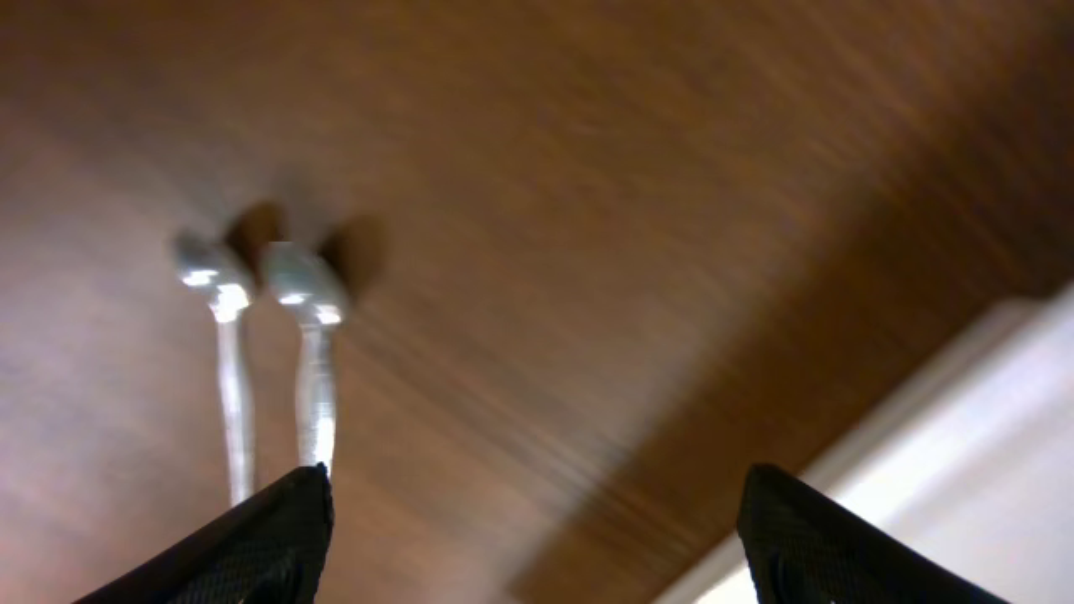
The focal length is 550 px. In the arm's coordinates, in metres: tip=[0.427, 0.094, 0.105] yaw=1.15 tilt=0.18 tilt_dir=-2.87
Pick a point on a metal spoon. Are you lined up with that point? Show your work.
Metal spoon: at (304, 284)
Spot straight below the gripper: (572, 299)
Error right in the image ≈ -0.097 m
Error up in the image ≈ 0.006 m
Image right, in the arm's axes = (cos(yaw), sin(yaw)) = (cos(1.15), sin(1.15)) = (0.408, 0.913)
Image up, in the arm's axes = (-sin(yaw), cos(yaw)) = (-0.913, 0.408)
Move = error right · image right + error up · image up = -0.097 · (0.408, 0.913) + 0.006 · (-0.913, 0.408) = (-0.045, -0.086) m
Target = tip + move = (0.427, 0.094) + (-0.045, -0.086) = (0.382, 0.008) m
Length of the move = √((-0.045)² + (-0.086)²) = 0.097 m
Lined up (within 0.02 m)? 0.097 ≥ 0.02, so no
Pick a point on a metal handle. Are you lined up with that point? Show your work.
Metal handle: at (237, 400)
Spot straight below the gripper: (572, 299)
Error right in the image ≈ -0.144 m
Error up in the image ≈ -0.053 m
Image right, in the arm's axes = (cos(yaw), sin(yaw)) = (cos(1.15), sin(1.15)) = (0.408, 0.913)
Image up, in the arm's axes = (-sin(yaw), cos(yaw)) = (-0.913, 0.408)
Move = error right · image right + error up · image up = -0.144 · (0.408, 0.913) + (-0.053) · (-0.913, 0.408) = (-0.010, -0.153) m
Target = tip + move = (0.427, 0.094) + (-0.010, -0.153) = (0.417, -0.059) m
Length of the move = √((-0.010)² + (-0.153)²) = 0.153 m
Lined up (within 0.02 m)? 0.153 ≥ 0.02, so no
